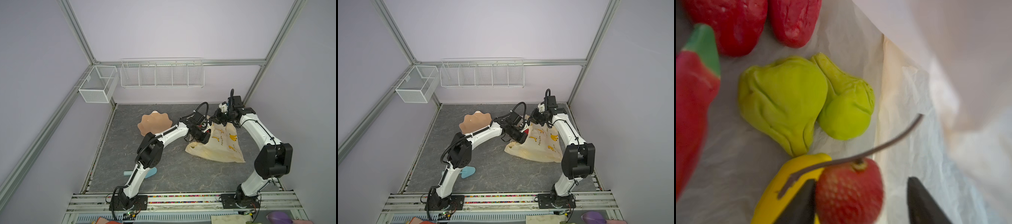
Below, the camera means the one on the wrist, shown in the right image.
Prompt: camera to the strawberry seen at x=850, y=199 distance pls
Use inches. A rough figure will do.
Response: 3

